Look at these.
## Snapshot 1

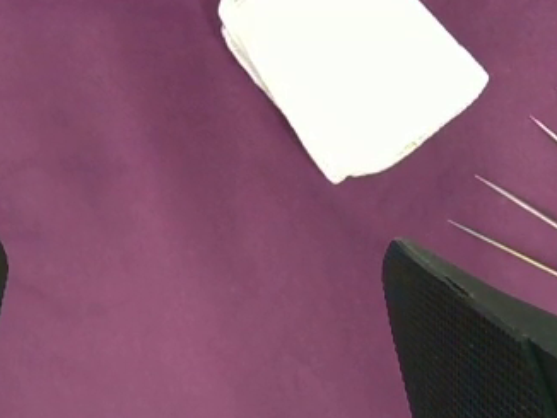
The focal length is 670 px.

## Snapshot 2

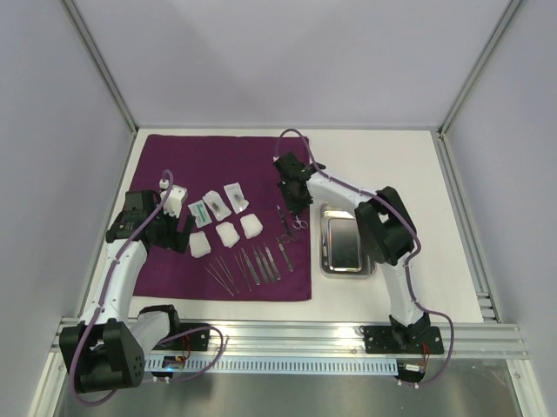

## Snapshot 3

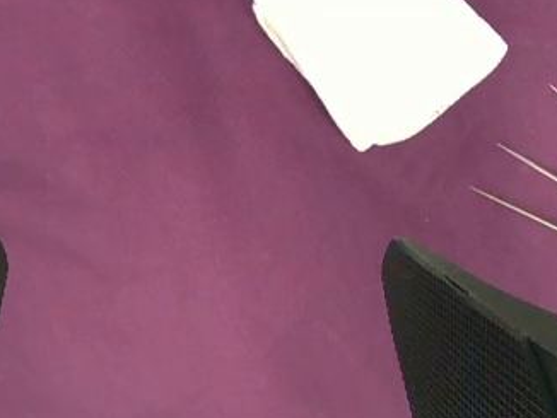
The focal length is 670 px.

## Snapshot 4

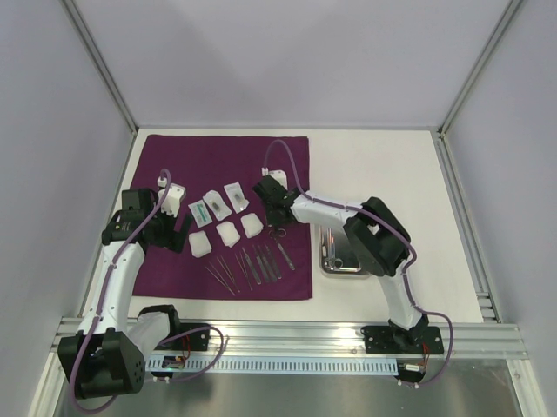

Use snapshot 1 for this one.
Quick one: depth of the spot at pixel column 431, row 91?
About 19.6 cm
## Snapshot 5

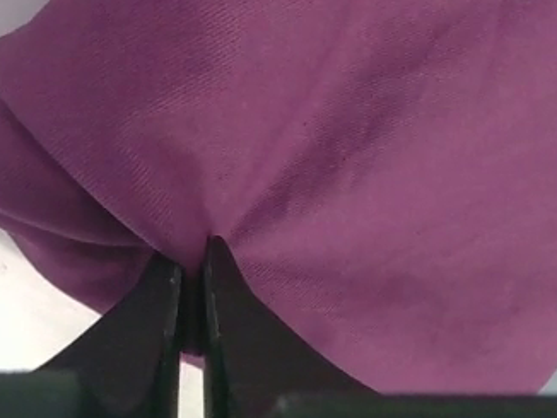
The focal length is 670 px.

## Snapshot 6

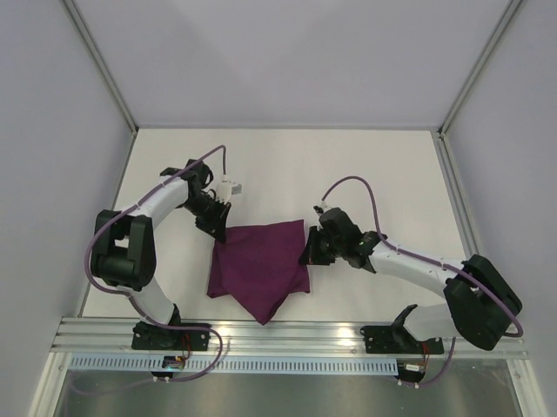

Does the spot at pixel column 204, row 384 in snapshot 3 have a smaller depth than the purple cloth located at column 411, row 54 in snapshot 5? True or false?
False
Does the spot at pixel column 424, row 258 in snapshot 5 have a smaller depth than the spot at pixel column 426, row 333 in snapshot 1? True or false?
False
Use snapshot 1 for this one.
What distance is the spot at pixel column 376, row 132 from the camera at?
About 20.0 cm
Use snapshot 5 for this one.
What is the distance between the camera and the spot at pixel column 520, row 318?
About 26.9 cm
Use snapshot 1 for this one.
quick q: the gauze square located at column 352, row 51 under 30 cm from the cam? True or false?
True
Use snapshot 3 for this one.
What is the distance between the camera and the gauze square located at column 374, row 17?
About 21.2 cm
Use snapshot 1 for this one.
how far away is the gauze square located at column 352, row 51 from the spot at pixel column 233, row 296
About 10.1 cm
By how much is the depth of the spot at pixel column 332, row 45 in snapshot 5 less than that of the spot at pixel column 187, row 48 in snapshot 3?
6.8 cm
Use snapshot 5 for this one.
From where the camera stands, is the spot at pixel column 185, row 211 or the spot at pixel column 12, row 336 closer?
The spot at pixel column 185, row 211
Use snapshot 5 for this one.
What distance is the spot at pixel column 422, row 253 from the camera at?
About 22.3 cm
